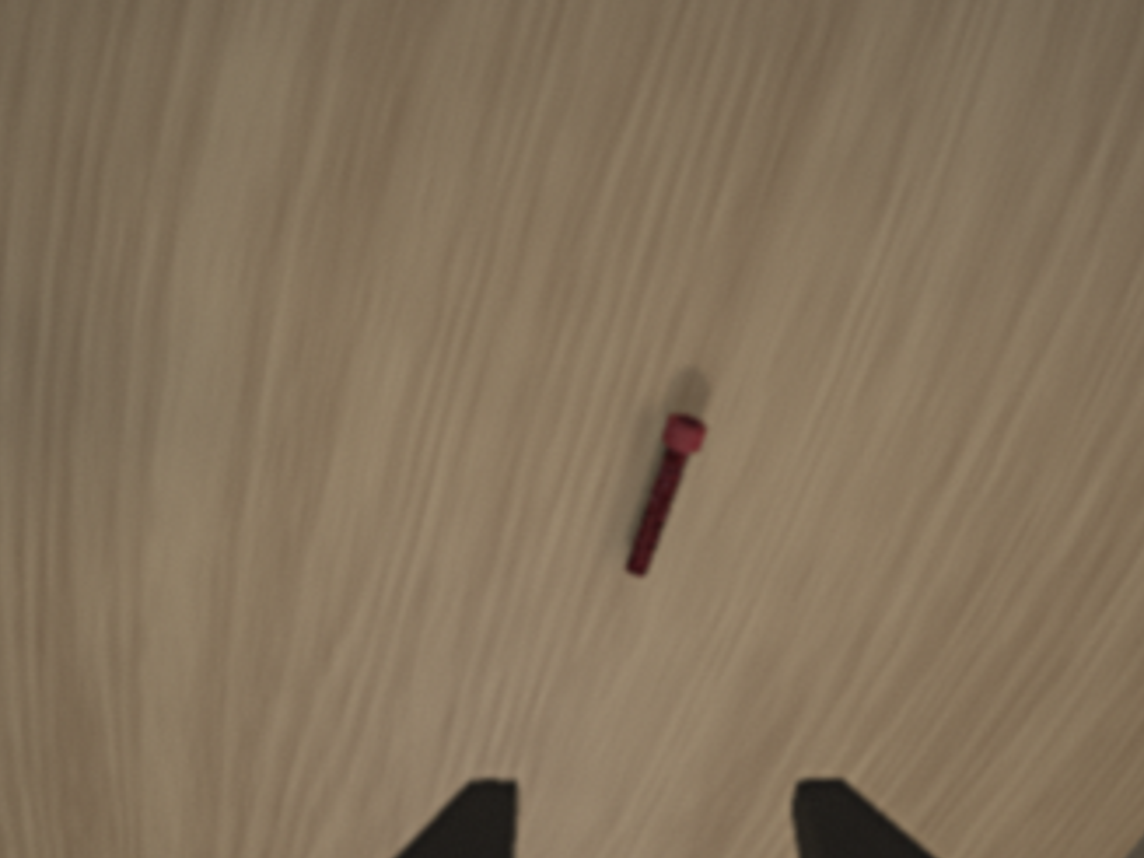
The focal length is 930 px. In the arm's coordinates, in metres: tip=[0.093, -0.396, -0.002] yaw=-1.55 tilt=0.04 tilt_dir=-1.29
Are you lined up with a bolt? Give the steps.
Bolt: at (666, 488)
Where the gripper would land: (611, 454)
Error right in the image ≈ 0.009 m
Error up in the image ≈ -0.003 m
Image right, in the arm's axes = (cos(yaw), sin(yaw)) = (cos(-1.55), sin(-1.55)) = (0.021, -1.000)
Image up, in the arm's axes = (-sin(yaw), cos(yaw)) = (1.000, 0.021)
Move = error right · image right + error up · image up = 0.009 · (0.021, -1.000) + (-0.003) · (1.000, 0.021) = (-0.003, -0.009) m
New position = tip + move = (0.093, -0.396) + (-0.003, -0.009) = (0.090, -0.405) m
Distance to move = √((-0.003)² + (-0.009)²) = 0.009 m
Lined up (within 0.02 m)? 0.009 < 0.02, so yes
